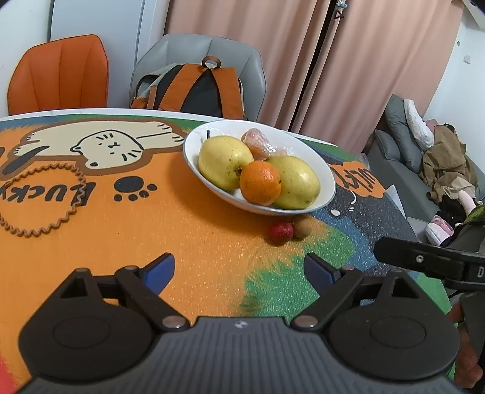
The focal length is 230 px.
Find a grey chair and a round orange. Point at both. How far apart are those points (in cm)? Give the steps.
Grey chair: pixel (251, 61), depth ≈ 66.6 cm
Round orange: pixel (259, 182), depth ≈ 20.1 cm
Gap across the image ≈ 46.7 cm
Depth gap = 66.6 − 20.1 = 46.5 cm
Straight-line distance = √(gap across the image² + depth gap²) = √(46.7² + 46.5²) = 65.9 cm
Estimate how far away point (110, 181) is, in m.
0.240
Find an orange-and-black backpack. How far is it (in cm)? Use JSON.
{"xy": [197, 88], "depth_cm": 61.0}
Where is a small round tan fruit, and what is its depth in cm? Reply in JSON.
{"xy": [302, 226], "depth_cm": 23.4}
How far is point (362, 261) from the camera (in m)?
0.243
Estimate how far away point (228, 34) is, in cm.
110.3
